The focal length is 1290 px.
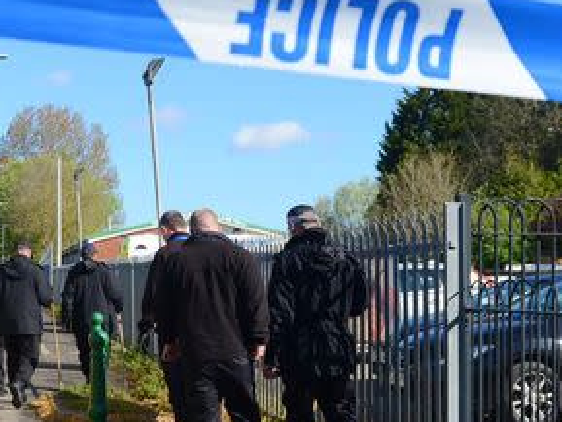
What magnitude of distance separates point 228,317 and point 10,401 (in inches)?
240

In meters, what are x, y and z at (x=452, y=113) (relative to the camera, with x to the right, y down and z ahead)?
(9.27, -5.25, 71.23)

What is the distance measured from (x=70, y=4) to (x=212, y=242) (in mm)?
5403

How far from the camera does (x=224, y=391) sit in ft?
26.3

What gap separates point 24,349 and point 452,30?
10678 millimetres

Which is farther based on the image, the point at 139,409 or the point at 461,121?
the point at 461,121

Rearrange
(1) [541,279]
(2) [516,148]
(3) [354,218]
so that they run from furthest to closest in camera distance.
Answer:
(2) [516,148]
(3) [354,218]
(1) [541,279]

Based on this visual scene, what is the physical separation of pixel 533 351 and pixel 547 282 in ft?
1.30

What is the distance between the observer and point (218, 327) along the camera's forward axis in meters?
8.01

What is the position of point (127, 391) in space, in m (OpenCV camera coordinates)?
(-1.82, 2.14, 15.09)

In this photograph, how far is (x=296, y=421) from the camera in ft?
27.2

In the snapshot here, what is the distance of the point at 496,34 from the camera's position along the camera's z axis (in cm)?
309

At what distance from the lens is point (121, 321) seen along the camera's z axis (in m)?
24.5

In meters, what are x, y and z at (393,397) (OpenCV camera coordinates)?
(0.72, 1.20, 8.26)

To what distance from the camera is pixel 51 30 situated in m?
2.67

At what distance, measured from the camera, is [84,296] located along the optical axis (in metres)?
13.9

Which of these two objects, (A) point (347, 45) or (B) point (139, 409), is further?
(B) point (139, 409)

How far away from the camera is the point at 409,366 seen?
26.3 ft

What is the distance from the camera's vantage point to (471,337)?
7.37 m

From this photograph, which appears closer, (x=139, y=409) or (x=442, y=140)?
(x=139, y=409)

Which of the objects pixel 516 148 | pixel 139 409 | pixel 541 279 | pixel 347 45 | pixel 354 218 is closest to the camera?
pixel 347 45

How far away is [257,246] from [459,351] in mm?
5827

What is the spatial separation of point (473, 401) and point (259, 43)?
5.07 metres
